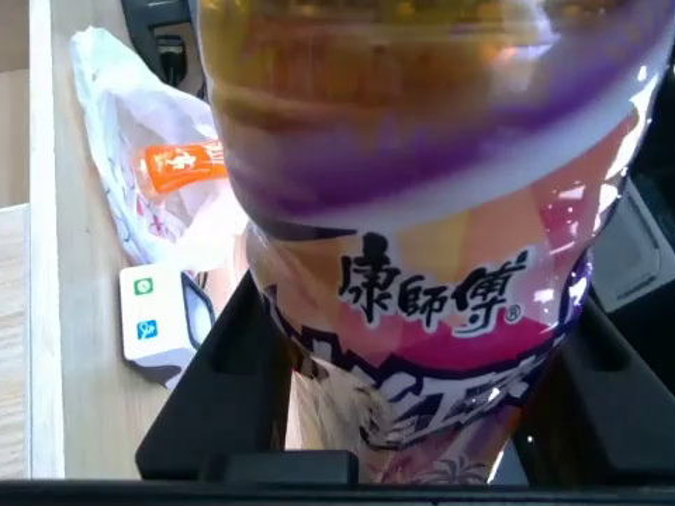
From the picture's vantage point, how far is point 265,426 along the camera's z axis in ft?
0.245

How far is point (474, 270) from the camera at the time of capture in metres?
0.063

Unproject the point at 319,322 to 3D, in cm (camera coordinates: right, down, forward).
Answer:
(-0.3, 1.1, 7.3)

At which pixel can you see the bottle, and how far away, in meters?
[440, 211], 0.058 meters

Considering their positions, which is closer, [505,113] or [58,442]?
[505,113]

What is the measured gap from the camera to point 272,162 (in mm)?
62

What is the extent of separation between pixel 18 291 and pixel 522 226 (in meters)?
0.352

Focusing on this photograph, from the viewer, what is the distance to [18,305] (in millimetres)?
315

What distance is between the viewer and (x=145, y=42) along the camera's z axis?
898mm

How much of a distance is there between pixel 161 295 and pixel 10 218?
0.431ft

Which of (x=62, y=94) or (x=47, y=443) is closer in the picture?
(x=47, y=443)

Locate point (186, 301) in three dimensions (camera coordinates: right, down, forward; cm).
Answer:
(-14.1, 4.6, 44.4)

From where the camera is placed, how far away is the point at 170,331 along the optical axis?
16.48 inches

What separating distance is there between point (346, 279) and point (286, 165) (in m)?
0.018

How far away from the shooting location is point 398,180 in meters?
0.056

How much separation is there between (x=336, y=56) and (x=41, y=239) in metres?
0.352

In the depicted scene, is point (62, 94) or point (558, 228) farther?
point (62, 94)

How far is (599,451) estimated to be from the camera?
0.066 metres
